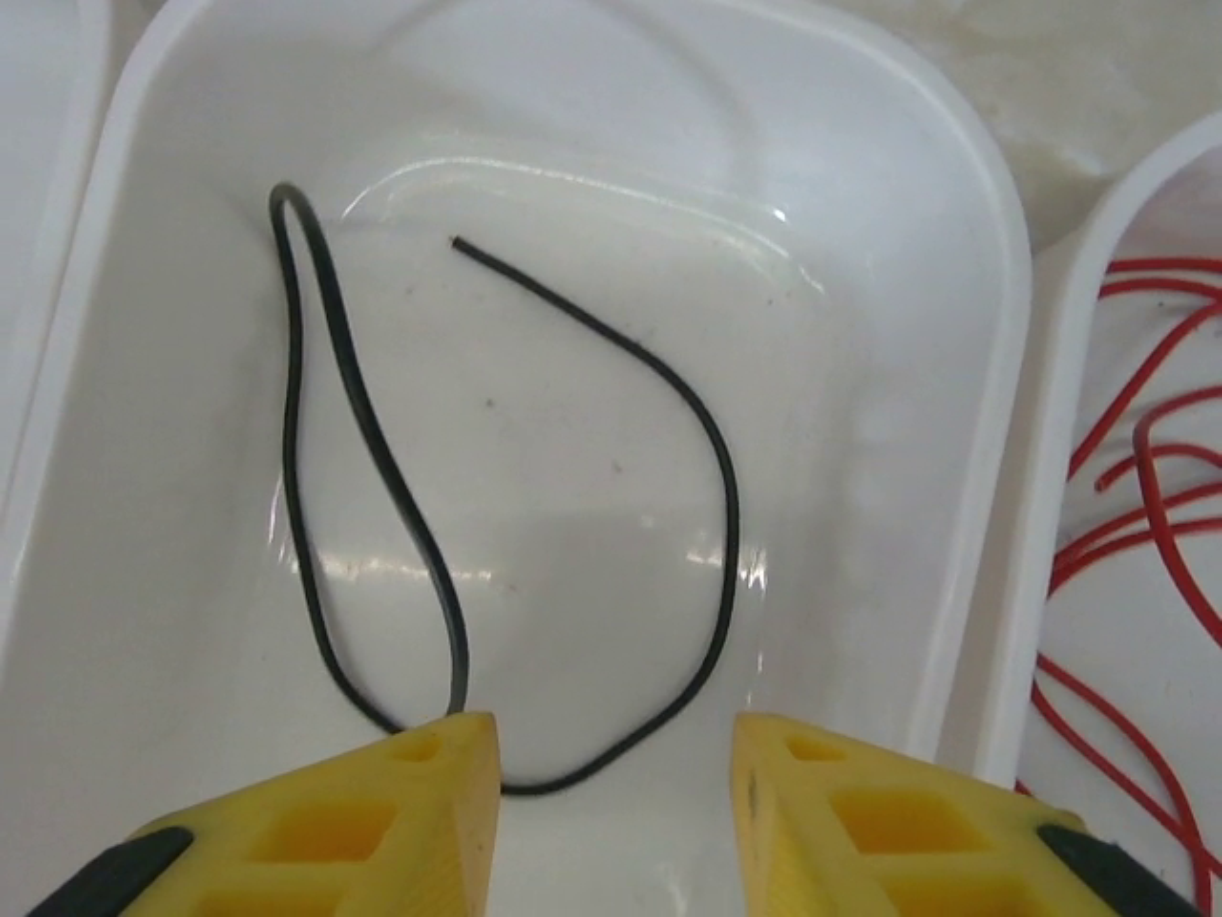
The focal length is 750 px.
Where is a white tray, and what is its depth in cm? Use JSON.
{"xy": [749, 180], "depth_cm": 17.7}
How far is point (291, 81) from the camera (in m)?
0.15
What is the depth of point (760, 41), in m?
0.14
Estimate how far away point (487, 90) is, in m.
0.17
